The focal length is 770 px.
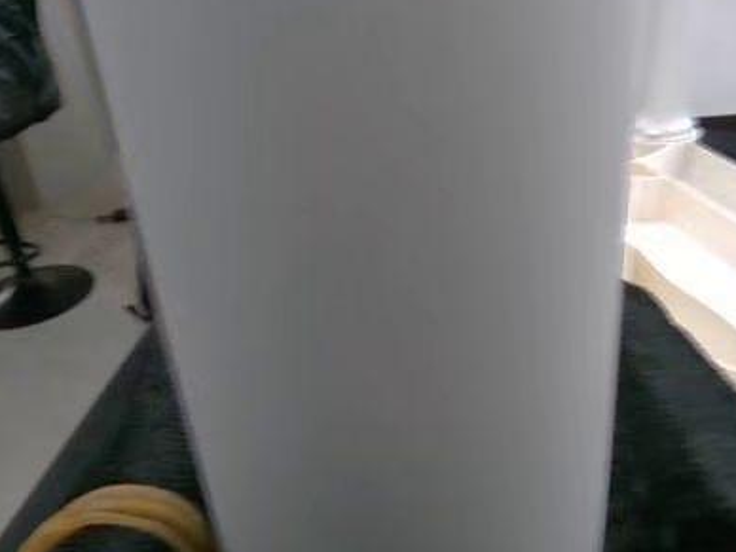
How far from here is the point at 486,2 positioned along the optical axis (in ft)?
0.180

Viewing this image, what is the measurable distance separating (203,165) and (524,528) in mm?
38

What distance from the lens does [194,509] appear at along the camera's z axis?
2.42 inches

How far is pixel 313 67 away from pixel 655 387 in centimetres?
4.1

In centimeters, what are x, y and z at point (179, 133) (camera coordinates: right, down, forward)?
(-1.5, -1.1, 6.0)

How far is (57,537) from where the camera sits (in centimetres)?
6.0

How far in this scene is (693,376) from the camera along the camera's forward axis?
0.073 metres

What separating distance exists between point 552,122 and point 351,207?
1.7 cm

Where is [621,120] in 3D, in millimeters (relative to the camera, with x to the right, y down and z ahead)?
(21, -13, 66)

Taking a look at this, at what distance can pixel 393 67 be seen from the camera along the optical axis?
0.181ft

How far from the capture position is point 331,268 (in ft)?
0.200

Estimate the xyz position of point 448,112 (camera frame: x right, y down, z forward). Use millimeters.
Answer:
(6, -12, 57)

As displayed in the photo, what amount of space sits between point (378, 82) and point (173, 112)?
0.054ft

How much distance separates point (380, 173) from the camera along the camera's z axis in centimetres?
5.8

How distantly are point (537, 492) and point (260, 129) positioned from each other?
0.035 meters

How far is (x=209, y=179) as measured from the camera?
61 mm

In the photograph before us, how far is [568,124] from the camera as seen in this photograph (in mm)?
62
